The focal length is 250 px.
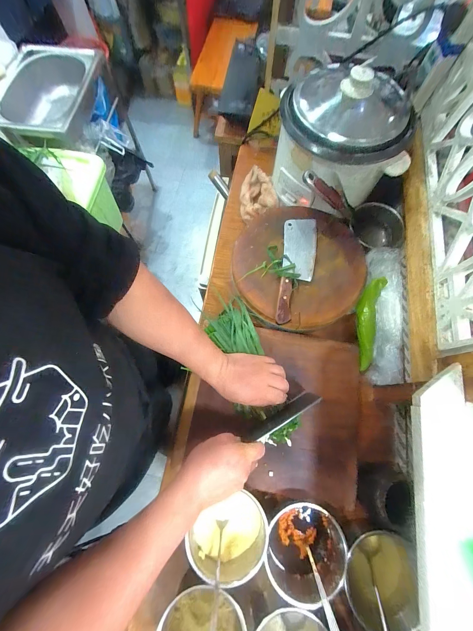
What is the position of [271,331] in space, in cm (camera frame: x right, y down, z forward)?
(7.9, 3.6, 57.0)

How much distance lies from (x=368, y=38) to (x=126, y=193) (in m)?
1.119

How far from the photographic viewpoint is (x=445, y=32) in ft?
1.611

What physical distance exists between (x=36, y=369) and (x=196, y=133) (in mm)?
1982

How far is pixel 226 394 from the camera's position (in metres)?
0.462

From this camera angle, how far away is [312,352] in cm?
54.6

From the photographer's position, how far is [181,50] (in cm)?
154.8

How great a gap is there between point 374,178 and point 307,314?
352mm

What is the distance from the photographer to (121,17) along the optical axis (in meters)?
1.355

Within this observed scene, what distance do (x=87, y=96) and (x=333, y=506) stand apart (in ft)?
5.270

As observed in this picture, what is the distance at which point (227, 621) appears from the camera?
0.407 meters

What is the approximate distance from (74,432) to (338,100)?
0.705 metres

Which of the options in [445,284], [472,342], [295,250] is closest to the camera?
[472,342]

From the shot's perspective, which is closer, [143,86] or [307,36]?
[307,36]

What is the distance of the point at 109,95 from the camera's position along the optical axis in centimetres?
131.6

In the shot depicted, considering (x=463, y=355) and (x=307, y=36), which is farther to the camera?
(x=307, y=36)

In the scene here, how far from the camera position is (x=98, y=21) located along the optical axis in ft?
4.417

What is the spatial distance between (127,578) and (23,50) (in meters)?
1.639

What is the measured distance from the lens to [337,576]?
0.409m

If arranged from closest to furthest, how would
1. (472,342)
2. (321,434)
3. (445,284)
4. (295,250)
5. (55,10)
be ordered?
(472,342) → (445,284) → (321,434) → (295,250) → (55,10)

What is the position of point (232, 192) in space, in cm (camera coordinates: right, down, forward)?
(-1.3, -37.1, 76.1)

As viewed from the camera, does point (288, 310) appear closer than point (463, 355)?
No

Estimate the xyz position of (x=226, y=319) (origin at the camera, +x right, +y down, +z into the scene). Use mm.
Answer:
(-22, 8, 554)
